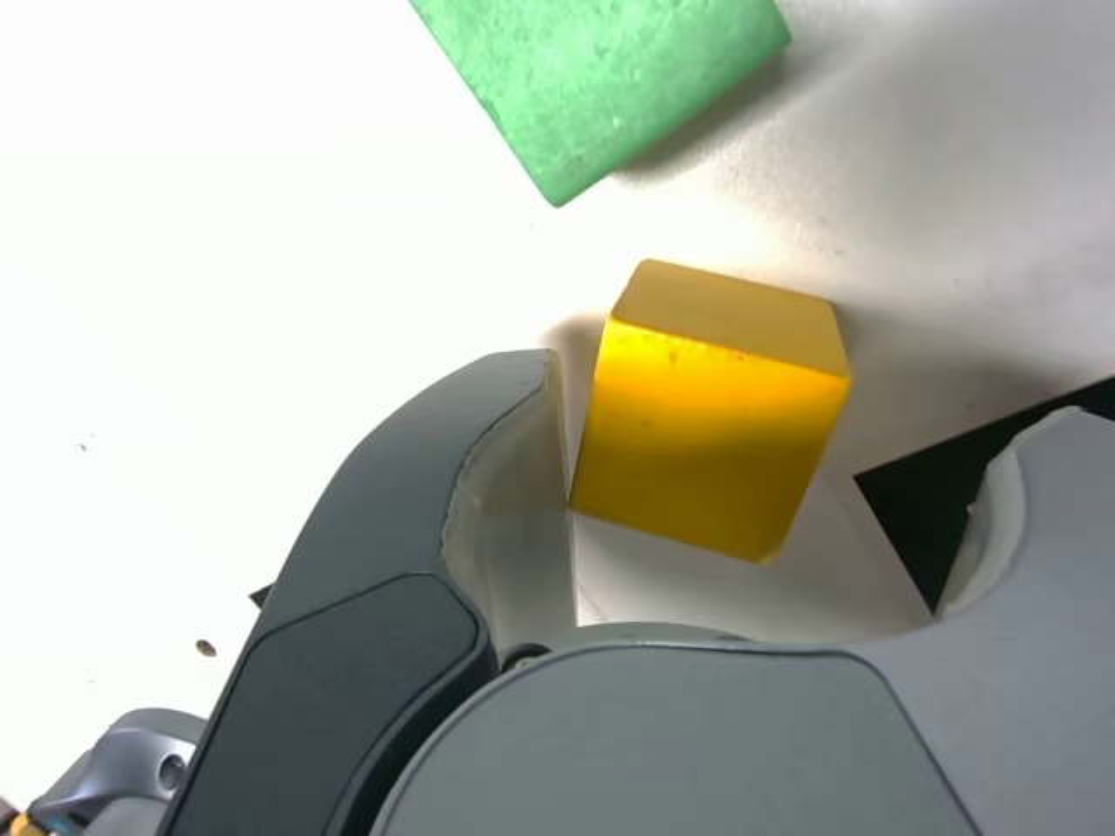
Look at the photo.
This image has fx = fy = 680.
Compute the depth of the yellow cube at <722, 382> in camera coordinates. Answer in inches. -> Its depth is about 4.4 inches.
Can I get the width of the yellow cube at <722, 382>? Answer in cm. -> roughly 3.9 centimeters
